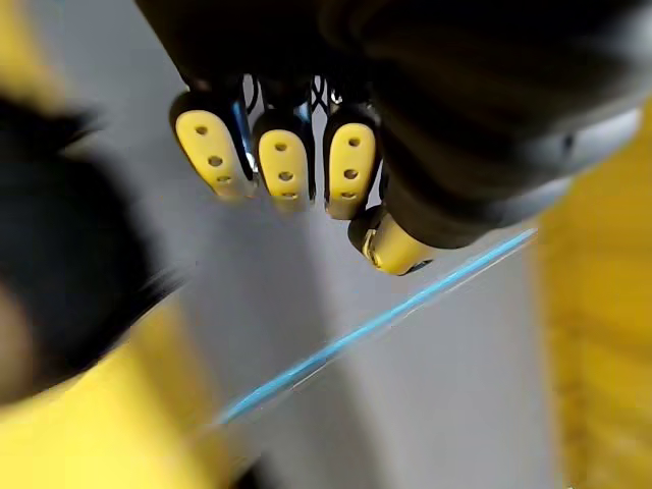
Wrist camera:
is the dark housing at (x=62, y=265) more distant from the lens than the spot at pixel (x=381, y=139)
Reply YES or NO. YES
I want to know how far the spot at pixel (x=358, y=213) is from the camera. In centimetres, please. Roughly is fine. About 13 cm.
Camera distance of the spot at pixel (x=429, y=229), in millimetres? Looks like 77 mm.
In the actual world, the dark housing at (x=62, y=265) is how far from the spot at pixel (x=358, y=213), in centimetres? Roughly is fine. The distance is about 19 cm.
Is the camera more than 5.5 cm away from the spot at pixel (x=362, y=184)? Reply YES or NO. YES
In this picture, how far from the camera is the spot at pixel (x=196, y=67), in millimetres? Somewhere near 77 mm.
